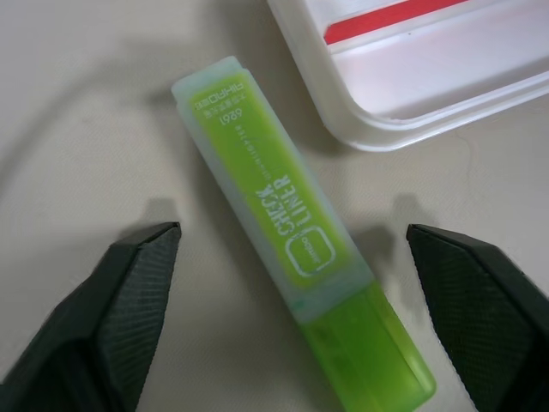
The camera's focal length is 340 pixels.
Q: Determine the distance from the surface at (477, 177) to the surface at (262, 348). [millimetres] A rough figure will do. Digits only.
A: 92
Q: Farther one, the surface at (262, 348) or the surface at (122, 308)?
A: surface at (262, 348)
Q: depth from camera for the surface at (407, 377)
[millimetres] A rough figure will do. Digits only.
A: 84
